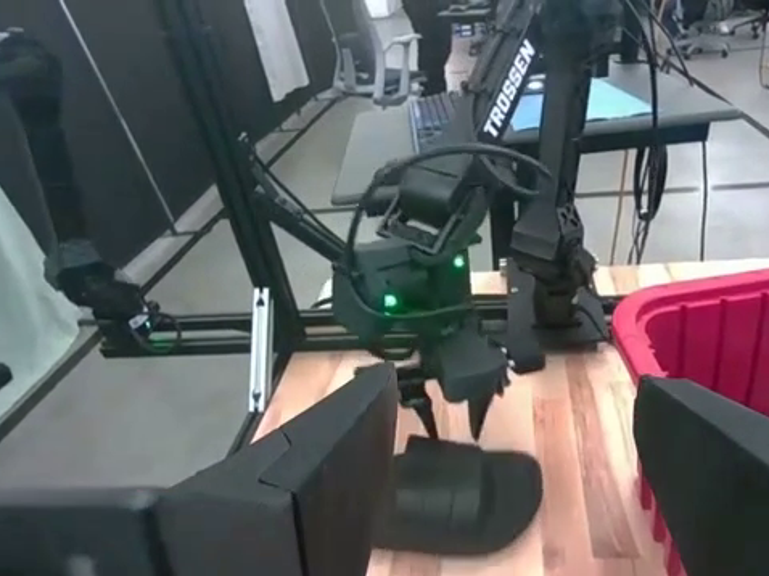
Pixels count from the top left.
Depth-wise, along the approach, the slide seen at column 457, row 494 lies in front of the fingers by 28.3 centimetres.
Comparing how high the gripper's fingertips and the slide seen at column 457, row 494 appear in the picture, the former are higher.
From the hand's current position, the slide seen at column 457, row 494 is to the left.
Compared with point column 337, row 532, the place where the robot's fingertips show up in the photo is higher.
